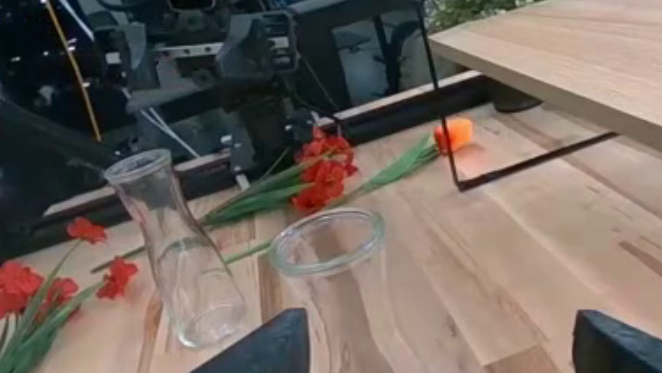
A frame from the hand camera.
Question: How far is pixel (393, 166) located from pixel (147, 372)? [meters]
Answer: That's roughly 0.334 meters.

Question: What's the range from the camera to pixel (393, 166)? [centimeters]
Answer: The depth is 63.9 centimeters.

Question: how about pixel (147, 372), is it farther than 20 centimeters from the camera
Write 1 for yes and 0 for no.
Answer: 1

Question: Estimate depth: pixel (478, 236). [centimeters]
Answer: Somewhere near 46.3 centimeters.

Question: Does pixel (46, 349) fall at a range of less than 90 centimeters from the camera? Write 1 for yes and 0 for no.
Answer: 1

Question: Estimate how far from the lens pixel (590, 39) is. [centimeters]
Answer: It's about 34.6 centimeters away.

